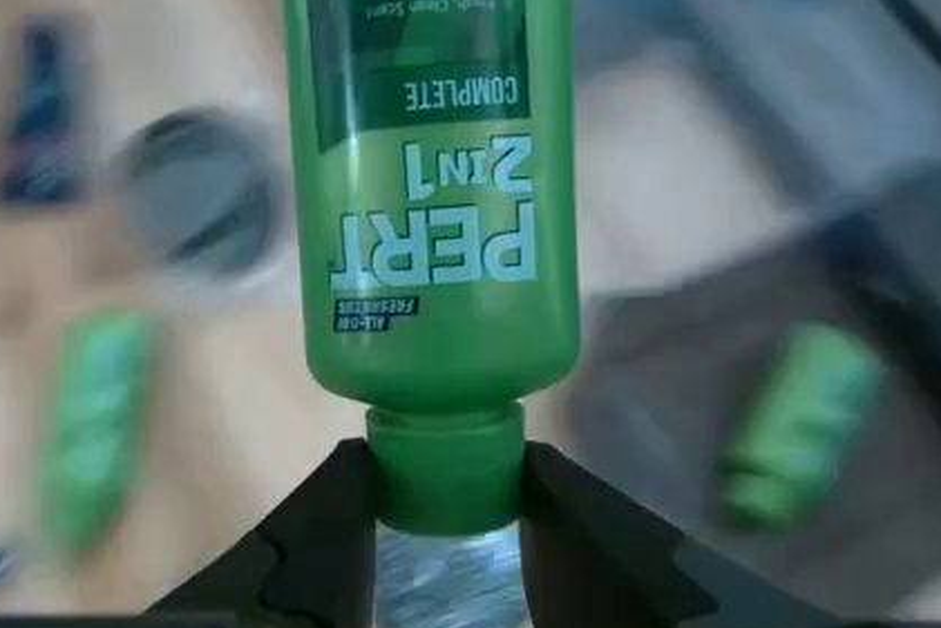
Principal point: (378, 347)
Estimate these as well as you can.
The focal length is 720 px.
Please state where the green bottle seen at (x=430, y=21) is relative to the camera as three numbers (x, y, z) in centimetres, using axes x forward, y right, z down. (8.1, 0.6, -3.7)
With axes x forward, y right, z down, give the vector in centimetres that goes from the camera to the round dark grey crinkly packet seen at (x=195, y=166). (38.6, -9.8, -9.8)
